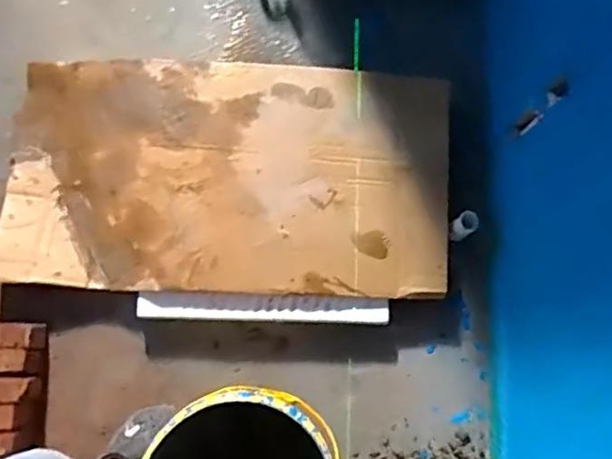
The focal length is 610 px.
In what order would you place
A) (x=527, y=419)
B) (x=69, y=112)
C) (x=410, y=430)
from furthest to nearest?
(x=69, y=112), (x=410, y=430), (x=527, y=419)

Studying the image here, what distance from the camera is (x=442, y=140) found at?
1.353m

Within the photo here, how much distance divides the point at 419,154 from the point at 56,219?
796 mm

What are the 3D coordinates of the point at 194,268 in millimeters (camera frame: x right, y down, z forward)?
(-231, 81, 1297)

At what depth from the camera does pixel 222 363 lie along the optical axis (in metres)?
1.344

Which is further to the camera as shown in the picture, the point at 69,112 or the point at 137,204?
the point at 69,112

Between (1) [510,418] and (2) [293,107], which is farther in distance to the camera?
(2) [293,107]

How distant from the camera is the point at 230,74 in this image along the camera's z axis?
1409 mm

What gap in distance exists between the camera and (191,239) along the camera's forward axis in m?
1.298

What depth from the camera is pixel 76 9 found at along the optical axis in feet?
4.877

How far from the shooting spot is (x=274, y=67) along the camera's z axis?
1414mm

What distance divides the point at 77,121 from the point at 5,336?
0.506m

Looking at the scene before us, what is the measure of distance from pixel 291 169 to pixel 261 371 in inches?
17.47

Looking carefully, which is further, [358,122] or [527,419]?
[358,122]

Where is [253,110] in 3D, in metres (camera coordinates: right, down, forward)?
(-0.114, -0.262, 1.370)

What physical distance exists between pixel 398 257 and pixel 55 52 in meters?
0.964

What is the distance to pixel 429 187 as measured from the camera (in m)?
1.348

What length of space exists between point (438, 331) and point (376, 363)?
16.1 cm

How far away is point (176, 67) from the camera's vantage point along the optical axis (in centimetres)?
137.7

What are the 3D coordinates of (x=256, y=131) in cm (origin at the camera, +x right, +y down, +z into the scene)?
(-10.7, -21.4, 135.7)

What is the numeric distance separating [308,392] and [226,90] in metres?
0.689

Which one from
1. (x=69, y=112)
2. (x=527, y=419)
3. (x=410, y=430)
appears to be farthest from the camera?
(x=69, y=112)

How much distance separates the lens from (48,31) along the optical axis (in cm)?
151.2
